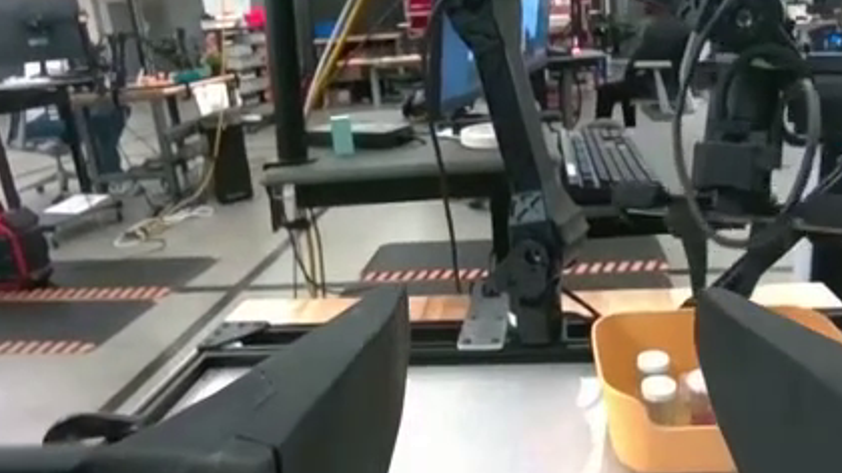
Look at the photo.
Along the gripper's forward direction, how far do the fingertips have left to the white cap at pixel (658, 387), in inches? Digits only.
13.1
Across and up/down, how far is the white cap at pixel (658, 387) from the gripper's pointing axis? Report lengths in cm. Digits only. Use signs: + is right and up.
(+11.6, -25.7)
